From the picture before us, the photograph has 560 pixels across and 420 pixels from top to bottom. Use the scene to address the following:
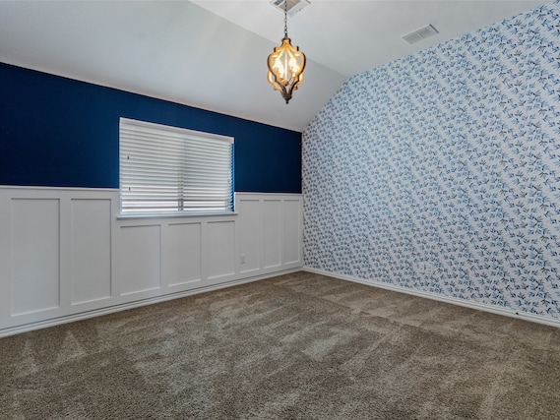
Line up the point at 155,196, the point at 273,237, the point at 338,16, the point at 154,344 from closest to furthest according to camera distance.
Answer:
the point at 154,344
the point at 338,16
the point at 155,196
the point at 273,237

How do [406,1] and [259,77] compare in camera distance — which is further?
[259,77]

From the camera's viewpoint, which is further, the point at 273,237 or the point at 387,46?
the point at 273,237

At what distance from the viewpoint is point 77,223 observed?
268 cm

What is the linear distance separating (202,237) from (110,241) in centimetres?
103

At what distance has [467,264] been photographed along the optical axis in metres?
3.26

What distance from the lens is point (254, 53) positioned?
10.6ft

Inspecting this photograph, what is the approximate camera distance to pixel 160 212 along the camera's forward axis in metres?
3.34

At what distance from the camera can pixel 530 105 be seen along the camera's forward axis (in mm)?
2875

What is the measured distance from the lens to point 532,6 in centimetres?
279

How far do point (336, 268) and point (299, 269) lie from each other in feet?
2.17

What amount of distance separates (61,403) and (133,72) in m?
2.71

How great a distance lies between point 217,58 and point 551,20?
3.06 metres

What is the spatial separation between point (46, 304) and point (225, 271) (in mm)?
1888

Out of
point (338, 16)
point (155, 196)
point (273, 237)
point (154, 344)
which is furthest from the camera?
point (273, 237)

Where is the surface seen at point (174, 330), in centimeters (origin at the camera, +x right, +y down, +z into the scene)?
(-90, 102, 250)

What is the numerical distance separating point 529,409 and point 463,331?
3.27ft

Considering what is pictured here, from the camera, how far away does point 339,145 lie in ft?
14.3

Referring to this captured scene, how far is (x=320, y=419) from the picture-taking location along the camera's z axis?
1506 mm

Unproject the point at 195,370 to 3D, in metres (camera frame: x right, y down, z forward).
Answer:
(-0.55, 1.04, 1.91)

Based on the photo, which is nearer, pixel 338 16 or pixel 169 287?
pixel 338 16

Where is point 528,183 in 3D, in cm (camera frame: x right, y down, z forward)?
(230, -25, 288)

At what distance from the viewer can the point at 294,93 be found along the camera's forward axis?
3999mm
